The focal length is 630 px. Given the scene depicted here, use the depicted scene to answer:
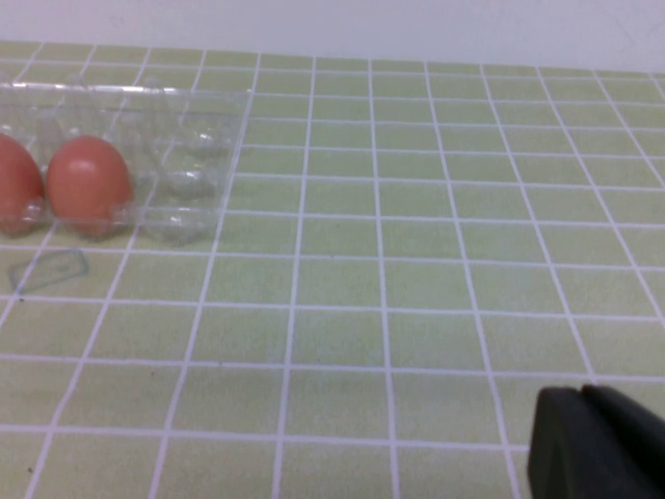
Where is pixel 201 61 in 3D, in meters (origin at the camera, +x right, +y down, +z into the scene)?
(-0.106, -0.165, 0.519)

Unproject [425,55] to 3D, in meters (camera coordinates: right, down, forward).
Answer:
(0.084, -0.183, 0.558)

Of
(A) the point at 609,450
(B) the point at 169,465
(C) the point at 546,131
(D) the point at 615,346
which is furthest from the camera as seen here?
(C) the point at 546,131

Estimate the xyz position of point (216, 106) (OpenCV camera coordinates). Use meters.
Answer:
(-0.085, -0.116, 0.471)

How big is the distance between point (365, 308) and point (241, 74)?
10.49 inches

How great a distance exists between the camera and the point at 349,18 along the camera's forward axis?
540 mm

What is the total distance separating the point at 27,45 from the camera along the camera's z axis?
1.752 feet

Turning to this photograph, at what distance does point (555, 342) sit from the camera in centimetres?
31.8

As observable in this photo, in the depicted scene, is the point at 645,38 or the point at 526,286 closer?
the point at 526,286

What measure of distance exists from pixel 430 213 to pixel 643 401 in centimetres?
15.8

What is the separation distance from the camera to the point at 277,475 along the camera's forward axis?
0.842 ft

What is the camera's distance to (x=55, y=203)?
343 millimetres

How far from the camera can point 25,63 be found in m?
0.507

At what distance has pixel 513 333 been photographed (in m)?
0.320

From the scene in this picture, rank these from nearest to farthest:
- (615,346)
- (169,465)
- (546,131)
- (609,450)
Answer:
(609,450)
(169,465)
(615,346)
(546,131)

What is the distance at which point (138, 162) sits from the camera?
0.413 metres

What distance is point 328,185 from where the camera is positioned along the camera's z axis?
0.407 metres

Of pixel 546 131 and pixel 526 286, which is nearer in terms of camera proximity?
pixel 526 286

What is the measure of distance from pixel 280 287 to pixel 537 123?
26.3 cm

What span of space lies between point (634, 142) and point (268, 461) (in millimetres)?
365

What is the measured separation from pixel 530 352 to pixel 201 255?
0.181 metres

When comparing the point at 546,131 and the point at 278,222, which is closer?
the point at 278,222

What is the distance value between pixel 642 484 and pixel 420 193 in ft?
1.089
